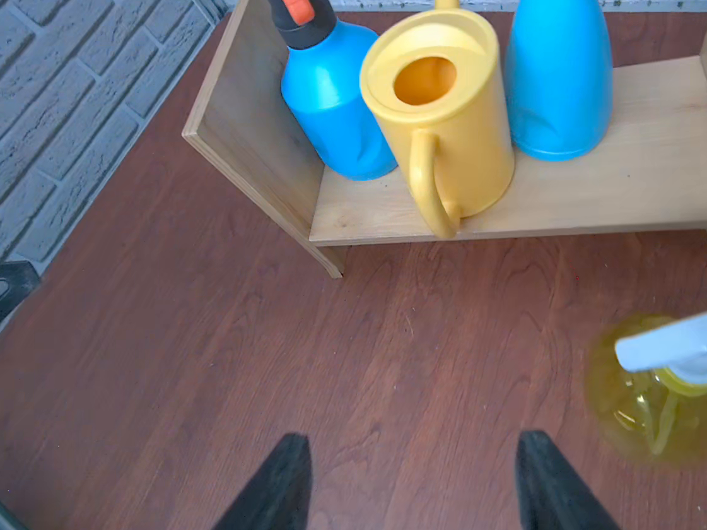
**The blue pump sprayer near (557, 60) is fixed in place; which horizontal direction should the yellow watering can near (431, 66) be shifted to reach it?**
right

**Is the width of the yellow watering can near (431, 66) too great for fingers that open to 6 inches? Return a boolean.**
false

